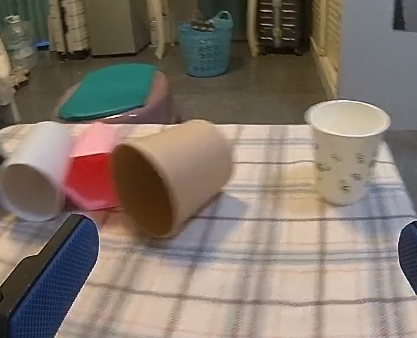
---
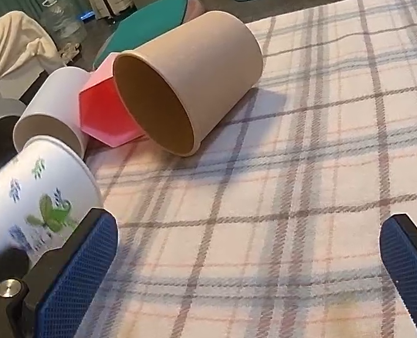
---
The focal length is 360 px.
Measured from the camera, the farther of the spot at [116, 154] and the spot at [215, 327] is the spot at [116, 154].
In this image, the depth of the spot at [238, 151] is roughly 25 centimetres.
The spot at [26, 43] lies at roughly 154 centimetres from the camera.
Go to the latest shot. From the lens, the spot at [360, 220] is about 17 centimetres away.
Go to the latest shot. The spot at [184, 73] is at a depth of 22 centimetres.
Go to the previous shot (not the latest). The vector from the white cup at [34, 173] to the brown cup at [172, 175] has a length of 16 centimetres.
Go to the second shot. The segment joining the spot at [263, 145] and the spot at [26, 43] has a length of 170 centimetres.
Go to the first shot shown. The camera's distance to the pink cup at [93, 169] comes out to 33 centimetres.
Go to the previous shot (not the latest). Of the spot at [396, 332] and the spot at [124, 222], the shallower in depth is the spot at [396, 332].
